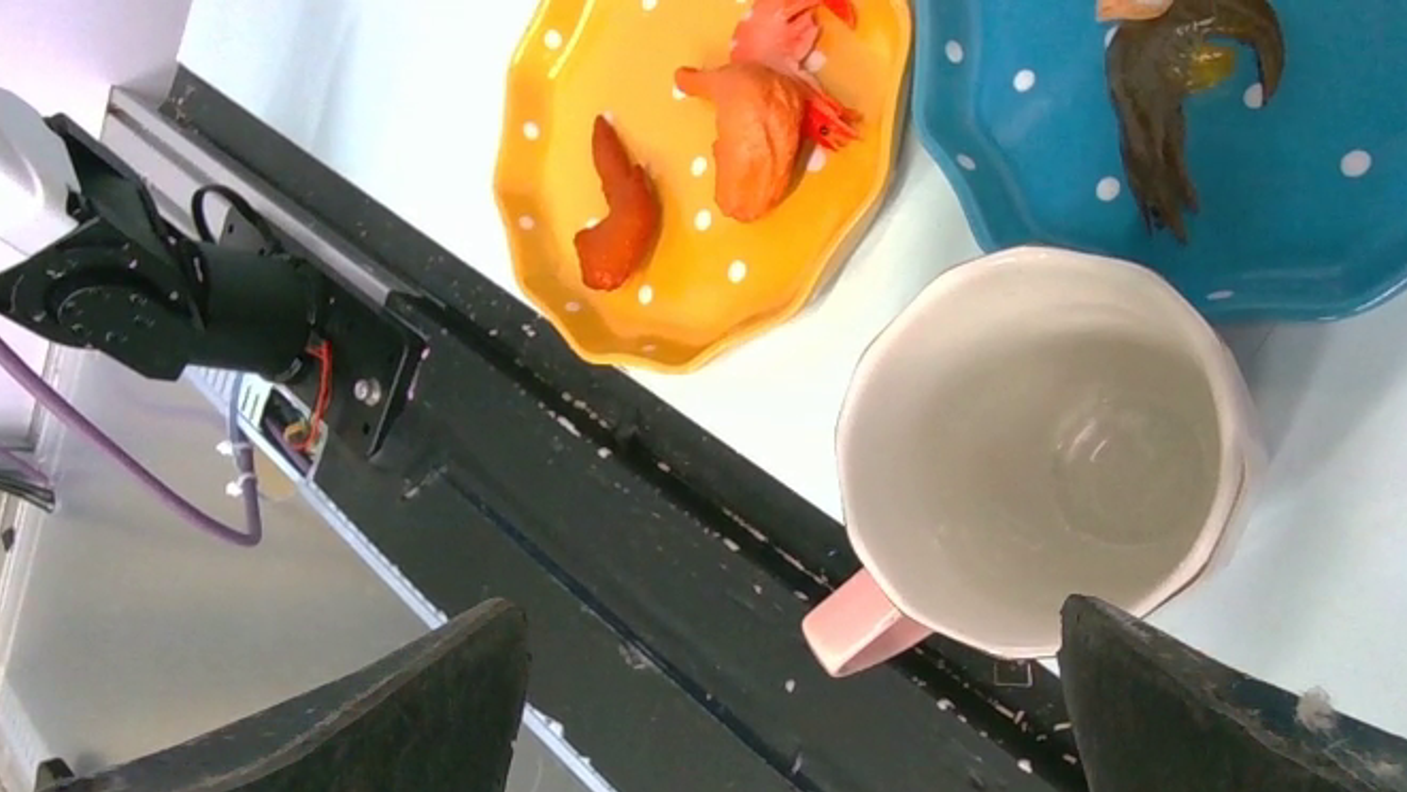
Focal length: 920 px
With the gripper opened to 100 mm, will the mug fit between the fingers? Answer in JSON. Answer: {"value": true}
